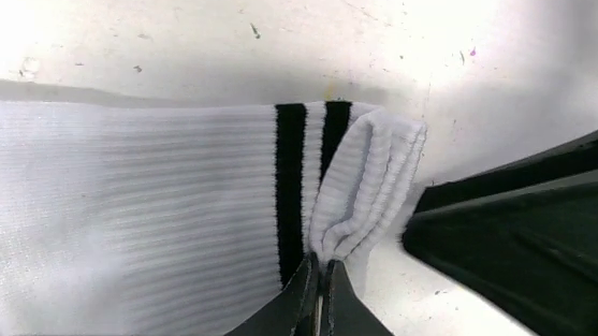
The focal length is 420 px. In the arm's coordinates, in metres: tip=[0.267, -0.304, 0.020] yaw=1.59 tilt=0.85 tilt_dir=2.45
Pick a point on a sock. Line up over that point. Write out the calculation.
Sock: pixel (154, 221)
Where the gripper would land: (311, 260)
Gap right in the picture ≈ -0.054 m
Gap up in the picture ≈ 0.023 m
Picture right, in the arm's axes = (cos(yaw), sin(yaw)) = (cos(1.59), sin(1.59)) = (-0.019, 1.000)
Picture up, in the arm's axes = (-sin(yaw), cos(yaw)) = (-1.000, -0.019)
Move = gap right × picture right + gap up × picture up = -0.054 × (-0.019, 1.000) + 0.023 × (-1.000, -0.019) = (-0.022, -0.054) m
New position = tip + move = (0.267, -0.304) + (-0.022, -0.054) = (0.245, -0.358) m
Length of the move = √((-0.022)² + (-0.054)²) = 0.058 m
Lined up before the move (within 0.02 m)? 0.058 ≥ 0.02, so no
